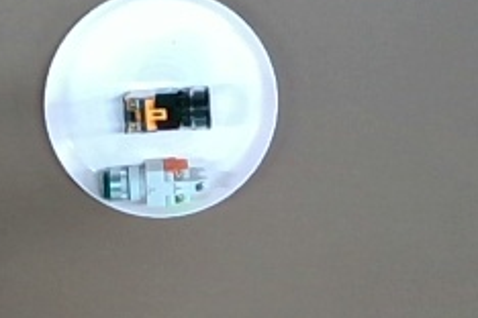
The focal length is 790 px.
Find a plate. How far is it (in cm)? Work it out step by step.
Position in the image: (156, 37)
Edges: (43, 102), (276, 102)
Size in pixels = 276 - 43 = 233 px
True size ≈ 18.6 cm
Distance from the camera = focal length × true size / size in pixels = 790 × 18.6 / 233 = 63.1 cm
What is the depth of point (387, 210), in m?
0.661
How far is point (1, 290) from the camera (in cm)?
67.0
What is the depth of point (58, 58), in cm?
62.0
